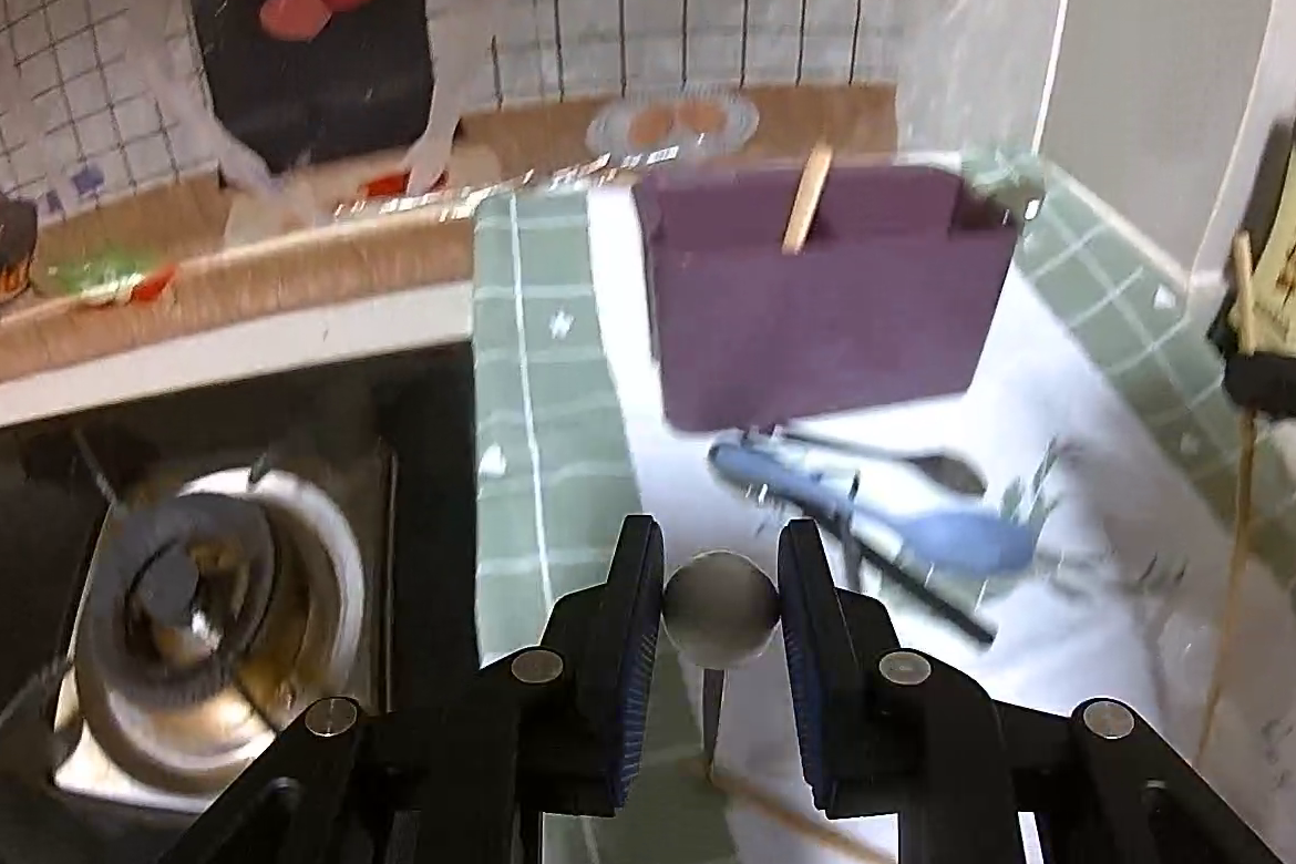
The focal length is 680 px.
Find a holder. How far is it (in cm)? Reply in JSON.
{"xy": [822, 314], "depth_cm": 31.7}
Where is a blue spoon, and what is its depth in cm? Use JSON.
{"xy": [926, 532], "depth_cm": 30.3}
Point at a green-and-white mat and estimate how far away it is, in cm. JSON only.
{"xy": [534, 448], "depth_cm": 33.5}
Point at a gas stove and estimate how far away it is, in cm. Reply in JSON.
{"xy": [192, 602], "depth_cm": 21.2}
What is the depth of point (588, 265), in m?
0.433
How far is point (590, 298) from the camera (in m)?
0.426
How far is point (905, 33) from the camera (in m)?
0.440
